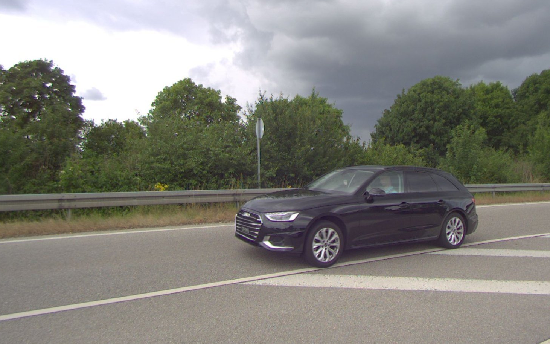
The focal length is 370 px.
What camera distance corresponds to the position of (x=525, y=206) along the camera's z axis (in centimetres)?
1271

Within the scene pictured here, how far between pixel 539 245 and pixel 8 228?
32.7ft

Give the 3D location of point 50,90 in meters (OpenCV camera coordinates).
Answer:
(-16.43, -5.74, 27.25)

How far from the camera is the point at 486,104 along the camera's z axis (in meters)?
40.1

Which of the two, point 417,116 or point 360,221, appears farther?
point 417,116

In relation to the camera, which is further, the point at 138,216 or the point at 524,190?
the point at 524,190

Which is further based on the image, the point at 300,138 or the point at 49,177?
the point at 300,138

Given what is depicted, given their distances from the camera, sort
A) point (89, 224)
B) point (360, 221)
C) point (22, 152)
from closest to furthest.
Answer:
point (360, 221) < point (89, 224) < point (22, 152)

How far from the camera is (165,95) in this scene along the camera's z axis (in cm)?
3179

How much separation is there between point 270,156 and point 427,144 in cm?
2478

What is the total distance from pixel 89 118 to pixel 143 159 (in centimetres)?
2195

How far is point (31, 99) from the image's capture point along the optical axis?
25635mm

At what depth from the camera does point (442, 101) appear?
34.1 meters

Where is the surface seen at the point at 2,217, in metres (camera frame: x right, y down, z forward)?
(-6.36, 1.02, 8.78)

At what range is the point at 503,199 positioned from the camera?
1512cm

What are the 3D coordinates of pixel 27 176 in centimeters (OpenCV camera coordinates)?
(-634, 11, 960)

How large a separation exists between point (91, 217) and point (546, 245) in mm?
9220

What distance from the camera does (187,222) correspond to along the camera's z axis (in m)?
8.66

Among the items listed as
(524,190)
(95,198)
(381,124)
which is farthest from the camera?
(381,124)

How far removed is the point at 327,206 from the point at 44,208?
7.45m

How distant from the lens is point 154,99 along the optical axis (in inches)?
1291

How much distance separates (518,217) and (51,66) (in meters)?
31.0

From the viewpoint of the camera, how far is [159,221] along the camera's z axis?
8.42 m
